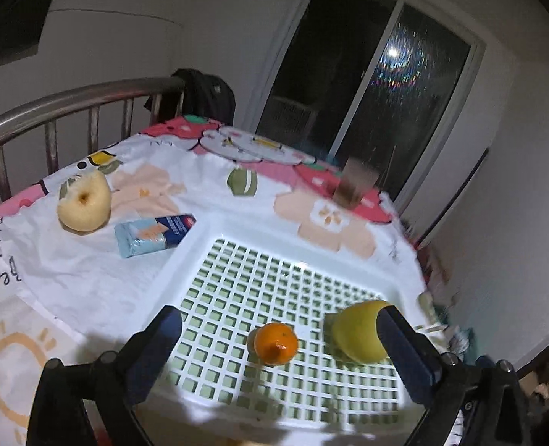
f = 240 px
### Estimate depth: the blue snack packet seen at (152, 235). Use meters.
0.259 m

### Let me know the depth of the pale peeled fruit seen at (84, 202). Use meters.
0.220 m

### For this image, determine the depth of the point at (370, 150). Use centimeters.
185.1 cm

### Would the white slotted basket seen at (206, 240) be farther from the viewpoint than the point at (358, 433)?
yes

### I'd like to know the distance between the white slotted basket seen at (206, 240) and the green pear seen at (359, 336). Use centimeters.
21.1 cm

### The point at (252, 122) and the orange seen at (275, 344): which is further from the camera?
the point at (252, 122)

